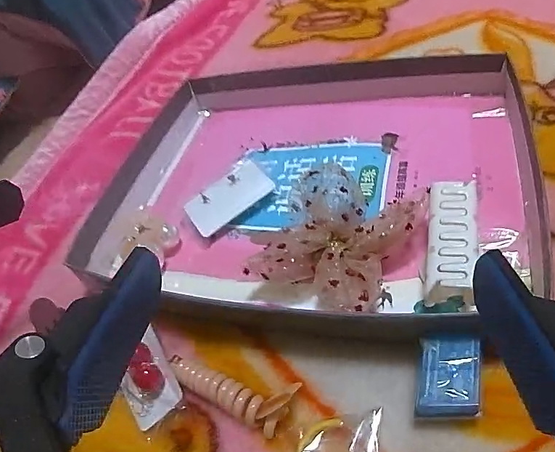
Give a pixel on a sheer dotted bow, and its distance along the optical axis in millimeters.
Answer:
(336, 249), 250 millimeters

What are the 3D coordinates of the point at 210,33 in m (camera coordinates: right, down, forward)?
(-0.095, -0.254, 0.552)

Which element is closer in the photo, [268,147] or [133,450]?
[133,450]

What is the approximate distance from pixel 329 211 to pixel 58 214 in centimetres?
27.8

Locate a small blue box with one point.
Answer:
(448, 376)

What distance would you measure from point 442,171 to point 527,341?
227 millimetres

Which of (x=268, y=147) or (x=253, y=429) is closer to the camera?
(x=253, y=429)

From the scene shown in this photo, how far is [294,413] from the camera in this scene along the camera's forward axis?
22.3 cm

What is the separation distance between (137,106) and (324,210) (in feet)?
1.05

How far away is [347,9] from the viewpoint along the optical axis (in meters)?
0.50

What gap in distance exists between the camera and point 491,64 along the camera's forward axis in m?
0.31

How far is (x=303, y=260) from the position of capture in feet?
0.84

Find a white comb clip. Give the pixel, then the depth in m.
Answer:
(452, 242), 0.217 m

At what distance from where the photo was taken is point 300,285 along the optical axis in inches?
10.75

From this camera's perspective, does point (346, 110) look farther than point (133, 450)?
Yes

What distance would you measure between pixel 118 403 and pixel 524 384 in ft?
0.77

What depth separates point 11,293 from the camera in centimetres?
34.3

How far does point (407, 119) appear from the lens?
0.34 metres

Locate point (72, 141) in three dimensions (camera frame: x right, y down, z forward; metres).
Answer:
(-0.245, -0.090, 0.484)

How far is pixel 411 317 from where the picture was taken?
0.20 m

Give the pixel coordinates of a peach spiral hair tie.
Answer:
(241, 394)
